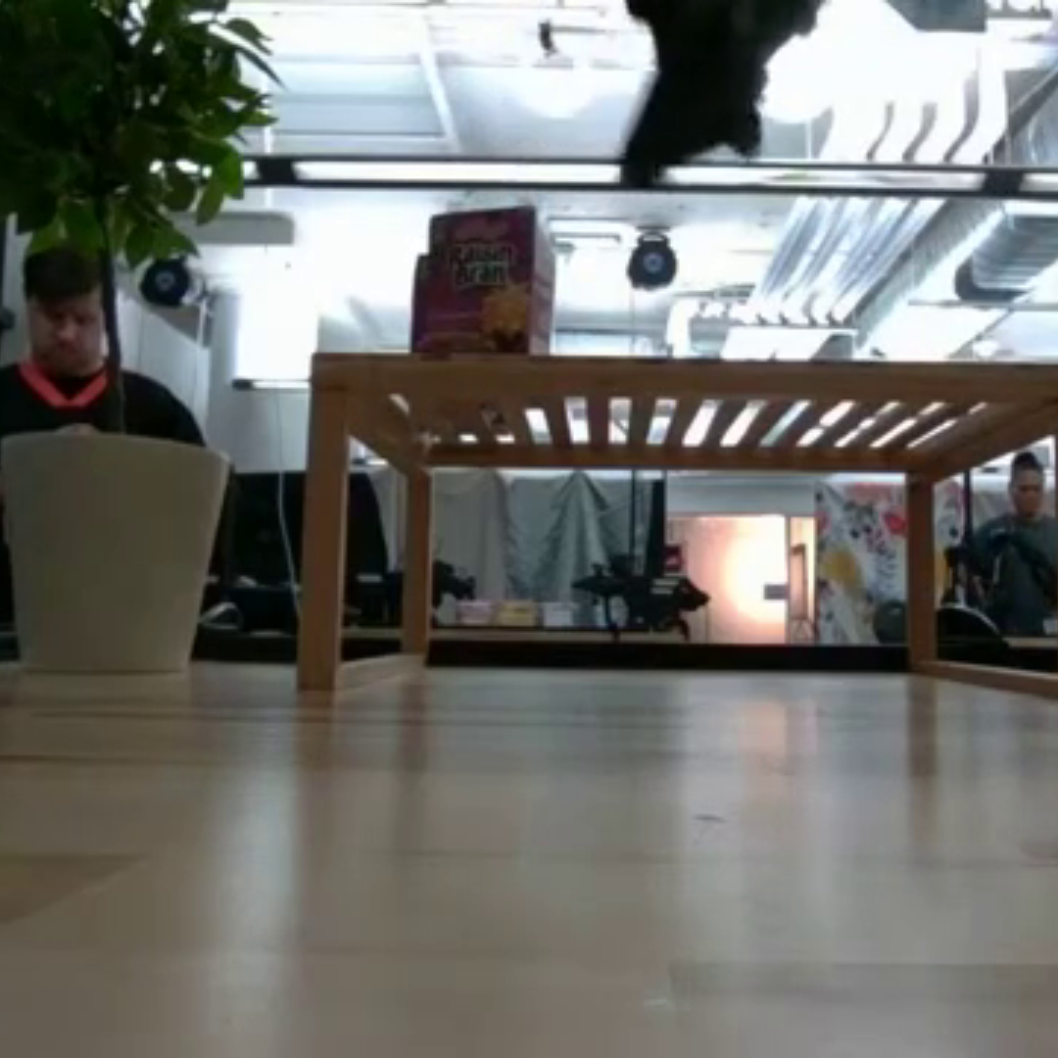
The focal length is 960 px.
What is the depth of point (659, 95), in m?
0.56
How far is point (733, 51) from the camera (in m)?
0.54
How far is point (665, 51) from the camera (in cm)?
55.4
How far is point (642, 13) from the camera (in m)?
0.61
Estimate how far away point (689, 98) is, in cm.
55.4
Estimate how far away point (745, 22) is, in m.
0.50
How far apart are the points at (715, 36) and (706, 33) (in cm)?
0.6
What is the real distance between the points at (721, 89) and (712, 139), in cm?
5.2
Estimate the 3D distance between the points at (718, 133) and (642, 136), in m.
0.06
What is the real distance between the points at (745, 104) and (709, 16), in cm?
10.8
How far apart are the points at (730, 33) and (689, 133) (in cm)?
9.4
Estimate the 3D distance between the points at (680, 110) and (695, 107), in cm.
0.9
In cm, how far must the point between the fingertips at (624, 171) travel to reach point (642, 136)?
2.6
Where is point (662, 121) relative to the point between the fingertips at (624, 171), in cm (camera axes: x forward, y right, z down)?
-2.6, 2.2, -2.0
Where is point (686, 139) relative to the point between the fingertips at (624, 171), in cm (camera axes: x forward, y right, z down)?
0.7, 3.8, -2.3
